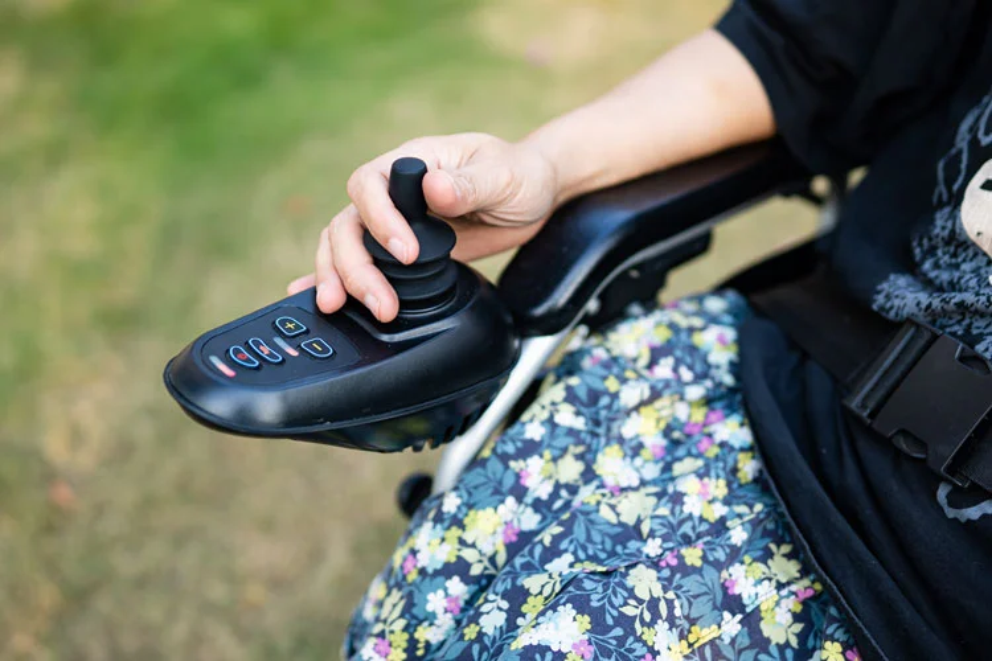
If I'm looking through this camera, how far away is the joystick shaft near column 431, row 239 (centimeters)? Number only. 63.0
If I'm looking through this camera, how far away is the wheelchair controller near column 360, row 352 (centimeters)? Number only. 62.1
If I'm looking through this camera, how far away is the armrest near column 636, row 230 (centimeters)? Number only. 70.7
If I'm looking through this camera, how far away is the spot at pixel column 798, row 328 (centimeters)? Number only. 72.0
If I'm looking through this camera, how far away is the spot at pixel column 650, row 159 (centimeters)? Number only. 74.1
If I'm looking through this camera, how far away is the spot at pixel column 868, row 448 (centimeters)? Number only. 65.0
